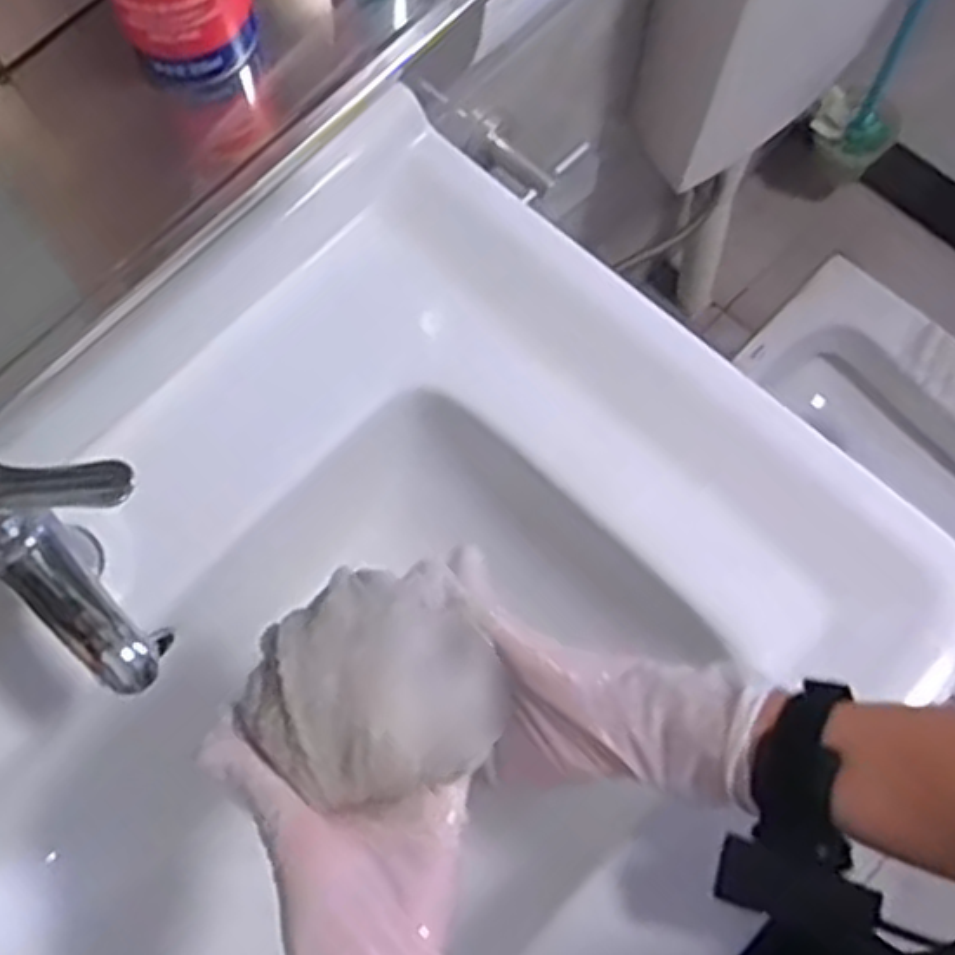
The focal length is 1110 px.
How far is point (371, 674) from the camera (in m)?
0.444
